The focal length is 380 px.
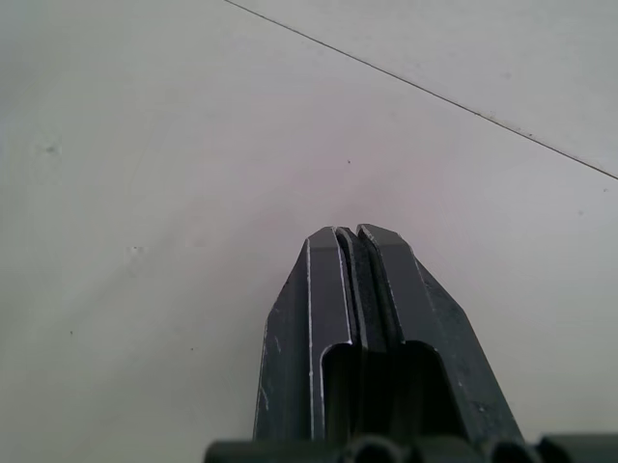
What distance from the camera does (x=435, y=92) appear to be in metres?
0.167

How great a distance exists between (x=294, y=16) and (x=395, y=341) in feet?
0.635

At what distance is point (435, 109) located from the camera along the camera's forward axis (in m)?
0.161

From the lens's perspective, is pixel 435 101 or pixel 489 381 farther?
pixel 435 101

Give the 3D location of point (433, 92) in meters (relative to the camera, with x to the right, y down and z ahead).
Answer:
(0.055, -0.060, 0.168)

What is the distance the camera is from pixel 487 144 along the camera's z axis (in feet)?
0.486

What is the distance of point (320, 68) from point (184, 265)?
4.51 inches

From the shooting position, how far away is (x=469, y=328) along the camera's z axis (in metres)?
0.064

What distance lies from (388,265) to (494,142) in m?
0.106

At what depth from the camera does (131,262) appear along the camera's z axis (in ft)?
0.410

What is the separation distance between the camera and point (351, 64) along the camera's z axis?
0.182 metres

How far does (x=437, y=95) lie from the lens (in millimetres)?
167

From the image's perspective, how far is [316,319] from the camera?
0.198ft

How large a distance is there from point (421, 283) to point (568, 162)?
11.3 centimetres

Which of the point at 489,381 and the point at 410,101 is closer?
the point at 489,381

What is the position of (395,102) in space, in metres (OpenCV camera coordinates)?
(0.038, -0.055, 0.166)

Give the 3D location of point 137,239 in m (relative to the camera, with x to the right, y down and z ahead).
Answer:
(-0.058, 0.004, 0.130)

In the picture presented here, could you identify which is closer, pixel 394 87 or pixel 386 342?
pixel 386 342

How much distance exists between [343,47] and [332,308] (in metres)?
0.163

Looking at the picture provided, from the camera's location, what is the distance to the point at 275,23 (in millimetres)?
203

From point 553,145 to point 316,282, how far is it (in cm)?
12.9
